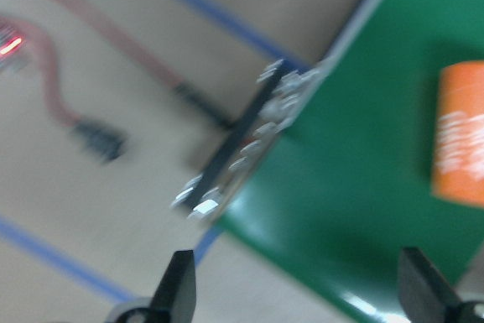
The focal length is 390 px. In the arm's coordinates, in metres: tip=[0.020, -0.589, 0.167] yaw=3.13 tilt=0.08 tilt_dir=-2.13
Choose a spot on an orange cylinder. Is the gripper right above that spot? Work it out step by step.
Orange cylinder: at (482, 143)
Going straight down, the gripper lands at: (275, 196)
Offset right in the image: about 0.134 m
Offset up in the image: about 0.039 m
Image right, in the arm's axes = (cos(yaw), sin(yaw)) = (cos(3.13), sin(3.13)) = (-1.000, 0.012)
Image up, in the arm's axes = (-sin(yaw), cos(yaw)) = (-0.012, -1.000)
Move = offset right * image right + offset up * image up = 0.134 * (-1.000, 0.012) + 0.039 * (-0.012, -1.000) = (-0.134, -0.037) m
New position = tip + move = (0.020, -0.589) + (-0.134, -0.037) = (-0.114, -0.626) m
Length of the move = sqrt((-0.134)^2 + (-0.037)^2) = 0.139 m
Lined up (within 0.02 m)? 0.139 >= 0.02, so no
